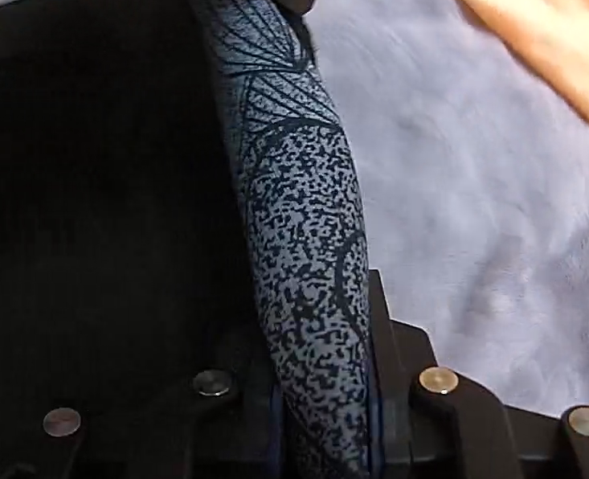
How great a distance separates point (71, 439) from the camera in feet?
0.21

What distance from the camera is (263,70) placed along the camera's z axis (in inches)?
3.63

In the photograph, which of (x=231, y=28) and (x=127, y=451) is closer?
(x=127, y=451)

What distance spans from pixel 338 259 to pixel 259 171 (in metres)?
0.02

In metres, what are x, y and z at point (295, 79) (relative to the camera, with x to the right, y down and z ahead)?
(0.000, -0.031, 0.093)

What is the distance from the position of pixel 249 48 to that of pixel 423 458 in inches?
3.15

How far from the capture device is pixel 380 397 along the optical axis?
74 millimetres

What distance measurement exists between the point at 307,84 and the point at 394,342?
5.1 cm

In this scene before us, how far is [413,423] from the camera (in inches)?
2.75

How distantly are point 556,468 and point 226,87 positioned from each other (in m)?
0.09

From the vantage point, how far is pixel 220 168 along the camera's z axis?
0.12 meters

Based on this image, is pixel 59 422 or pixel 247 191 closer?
pixel 59 422

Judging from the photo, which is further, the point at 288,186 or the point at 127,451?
the point at 288,186

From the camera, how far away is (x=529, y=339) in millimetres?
104

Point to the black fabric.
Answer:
(52, 193)

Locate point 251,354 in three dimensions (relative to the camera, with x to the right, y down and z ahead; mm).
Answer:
(-8, 20, 86)

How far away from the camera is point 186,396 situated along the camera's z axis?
0.07m

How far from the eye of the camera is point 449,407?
0.228 ft
